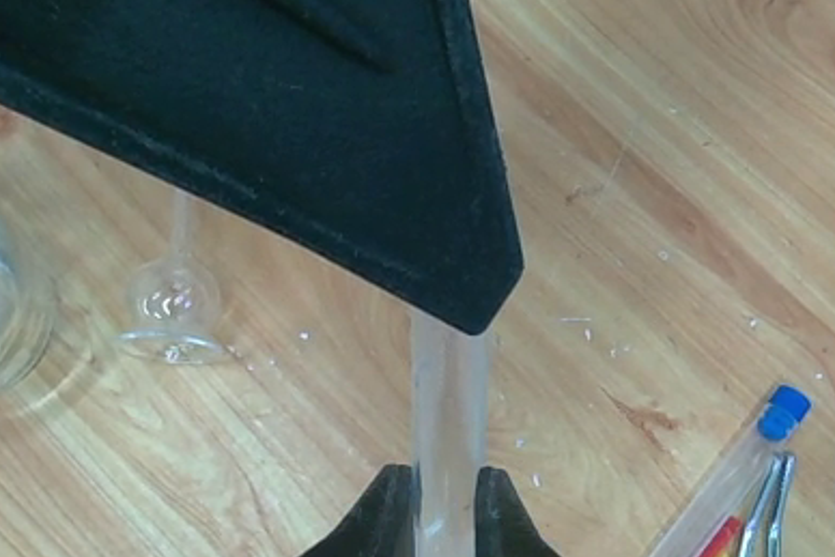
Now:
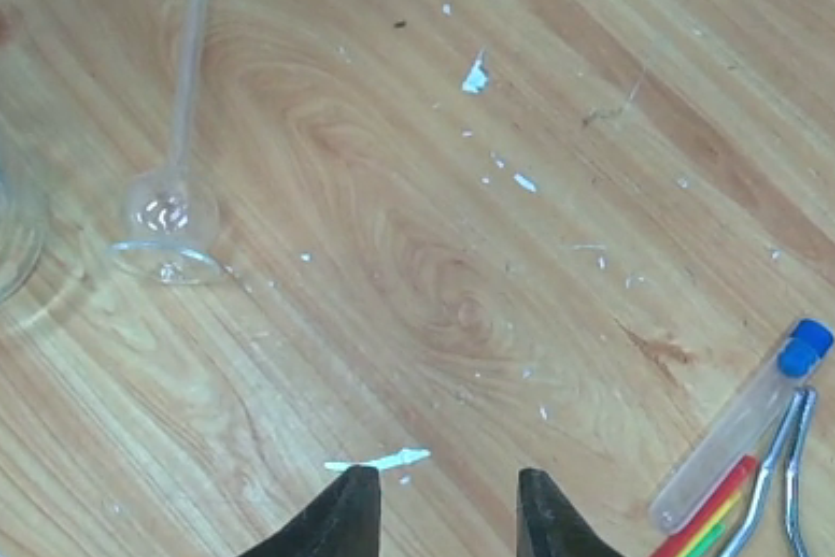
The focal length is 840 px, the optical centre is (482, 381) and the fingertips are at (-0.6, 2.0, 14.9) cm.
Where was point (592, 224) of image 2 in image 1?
[578, 297]
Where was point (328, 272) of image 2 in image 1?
[326, 349]
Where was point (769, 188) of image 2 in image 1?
[745, 258]
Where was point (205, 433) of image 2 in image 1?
[212, 508]
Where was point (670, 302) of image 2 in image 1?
[654, 370]
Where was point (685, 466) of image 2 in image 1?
[673, 529]
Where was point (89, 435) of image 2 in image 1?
[99, 513]
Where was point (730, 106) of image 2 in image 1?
[706, 181]
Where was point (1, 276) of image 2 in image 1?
[14, 363]
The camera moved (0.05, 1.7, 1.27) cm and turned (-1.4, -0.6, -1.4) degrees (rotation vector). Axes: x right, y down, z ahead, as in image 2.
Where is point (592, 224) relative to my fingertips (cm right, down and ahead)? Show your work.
In image 1: (578, 297)
Lens distortion: small
With the camera's turn undone = (578, 297) rotated by (1.4, 0.6, 1.4) degrees = (589, 279)
Shift in y = 279 - 224 = 55 px
Pixels from centre = 279 - 381 = -102 px
Depth = (focal length * move down - pixels from centre * move ahead) / shift = (840 * 1.7 - (-102) * 1.27) / 55 = (1428 - (-129.54)) / 55 = 1557.54 / 55 = 28.3 cm
Right of the camera = (x - centre x) * depth / focal length = (592 - 482) * 28.3 / 840 = 3.7 cm
Down from the camera = (y - centre y) * depth / focal length = (224 - 381) * 28.3 / 840 = -5.3 cm
Offset = (right, down, depth) - fingertips = (3.7, -5.3, 28.3) - (-0.6, 2.0, 14.9) = (4.3, -7.3, 13.4) cm
Is that point where the fingertips would close? no
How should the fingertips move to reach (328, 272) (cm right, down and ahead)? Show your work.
In image 1: (326, 349)
Lens distortion: small
With the camera's turn undone = (326, 349) rotated by (1.4, 0.6, 1.4) degrees = (336, 325)
Shift in y = 325 - 272 = 53 px
Pixels from centre = 325 - 381 = -56 px
Depth = (focal length * move down - pixels from centre * move ahead) / shift = (840 * 1.7 - (-56) * 1.27) / 53 = (1428 - (-71.12)) / 53 = 1499.12 / 53 = 28.3 cm
Right of the camera = (x - centre x) * depth / focal length = (328 - 482) * 28.3 / 840 = -5.2 cm
Down from the camera = (y - centre y) * depth / focal length = (272 - 381) * 28.3 / 840 = -3.7 cm
Offset = (right, down, depth) - fingertips = (-5.2, -3.7, 28.3) - (-0.6, 2.0, 14.9) = (-4.6, -5.7, 13.4) cm
Is that point where the fingertips would close? no
